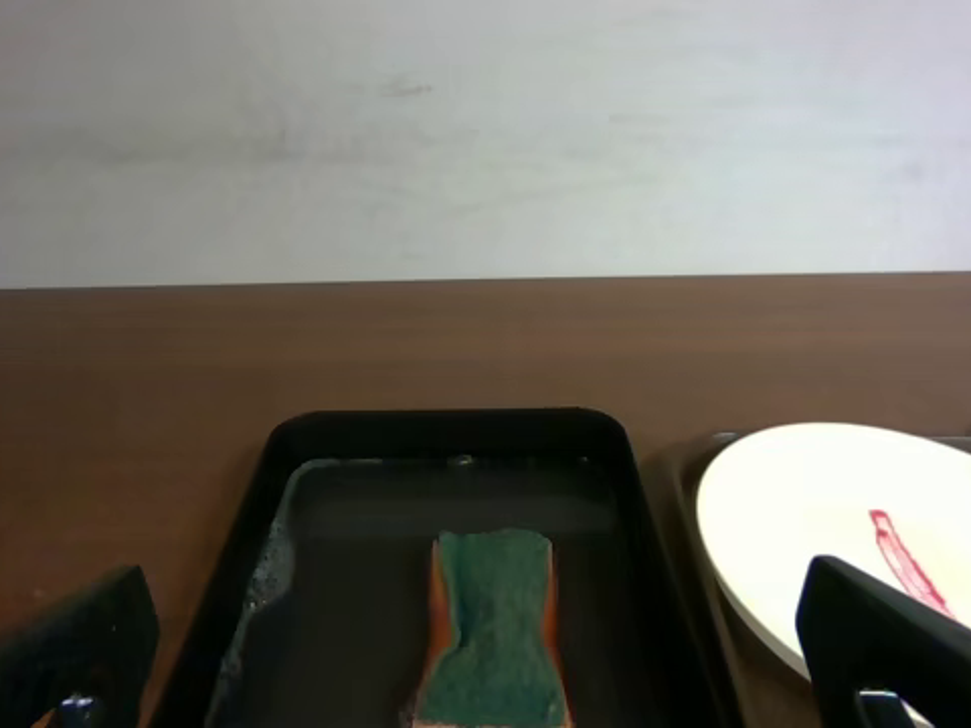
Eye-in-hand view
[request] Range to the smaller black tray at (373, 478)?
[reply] roughly 36.6 cm
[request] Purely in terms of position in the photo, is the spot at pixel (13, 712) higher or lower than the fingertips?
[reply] lower
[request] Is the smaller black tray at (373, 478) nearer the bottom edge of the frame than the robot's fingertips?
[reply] no
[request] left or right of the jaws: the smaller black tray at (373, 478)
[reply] left
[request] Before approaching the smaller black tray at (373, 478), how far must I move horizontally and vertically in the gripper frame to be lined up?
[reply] left by 6.0 cm, down by 14.5 cm
